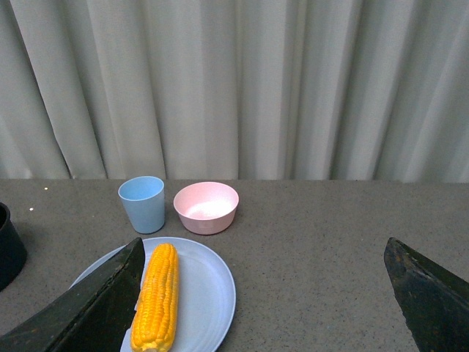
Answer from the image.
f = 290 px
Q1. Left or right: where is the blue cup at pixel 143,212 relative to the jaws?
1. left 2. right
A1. 1.

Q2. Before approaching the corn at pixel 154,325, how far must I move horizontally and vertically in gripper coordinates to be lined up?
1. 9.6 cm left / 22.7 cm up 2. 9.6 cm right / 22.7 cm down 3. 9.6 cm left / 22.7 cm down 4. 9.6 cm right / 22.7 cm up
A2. 3.

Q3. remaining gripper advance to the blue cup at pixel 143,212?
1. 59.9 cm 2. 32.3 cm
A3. 2.

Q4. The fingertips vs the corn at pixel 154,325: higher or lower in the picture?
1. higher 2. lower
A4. 1.

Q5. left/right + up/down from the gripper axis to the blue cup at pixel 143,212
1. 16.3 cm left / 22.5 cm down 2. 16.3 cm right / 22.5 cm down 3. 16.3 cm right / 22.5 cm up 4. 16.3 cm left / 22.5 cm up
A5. 1.

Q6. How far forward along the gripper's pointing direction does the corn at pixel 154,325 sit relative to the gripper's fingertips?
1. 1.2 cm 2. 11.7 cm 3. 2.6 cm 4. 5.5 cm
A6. 2.

